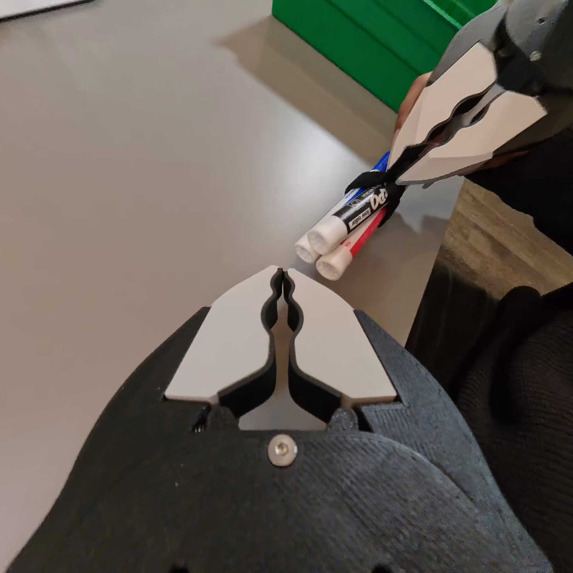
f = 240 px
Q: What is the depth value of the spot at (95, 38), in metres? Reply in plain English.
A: The depth of the spot at (95, 38) is 0.241 m.
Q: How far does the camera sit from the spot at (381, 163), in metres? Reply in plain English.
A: The distance between the lens and the spot at (381, 163) is 0.203 m.
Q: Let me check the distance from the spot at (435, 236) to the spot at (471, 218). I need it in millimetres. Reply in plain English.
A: The distance of the spot at (435, 236) from the spot at (471, 218) is about 1622 mm.
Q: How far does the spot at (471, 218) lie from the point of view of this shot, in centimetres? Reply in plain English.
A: The distance between the lens and the spot at (471, 218) is 152.2 cm.
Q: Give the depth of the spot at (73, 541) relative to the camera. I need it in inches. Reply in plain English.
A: The spot at (73, 541) appears at a camera distance of 1.5 in.
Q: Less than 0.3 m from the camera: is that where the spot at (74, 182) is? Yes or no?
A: Yes
